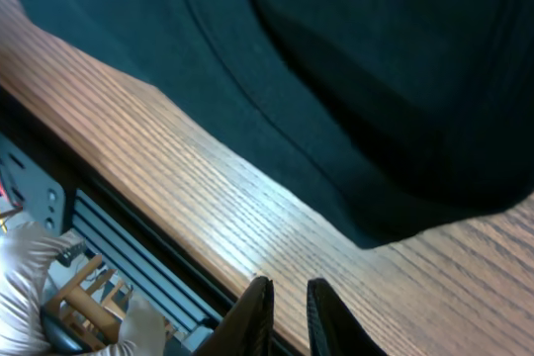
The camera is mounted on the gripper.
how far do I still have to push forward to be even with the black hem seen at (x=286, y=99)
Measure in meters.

The black hem seen at (x=286, y=99): 0.068 meters.

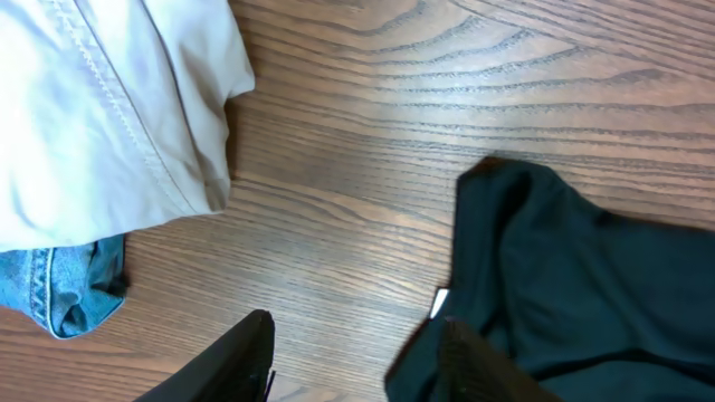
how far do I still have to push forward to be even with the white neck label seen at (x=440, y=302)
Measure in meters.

The white neck label seen at (x=440, y=302): 0.130 meters.

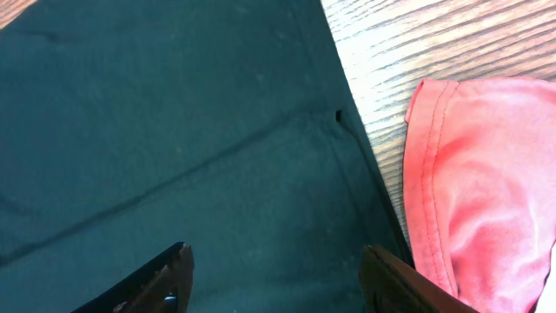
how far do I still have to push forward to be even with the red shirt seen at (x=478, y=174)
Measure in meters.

The red shirt seen at (x=478, y=174): 0.079 meters.

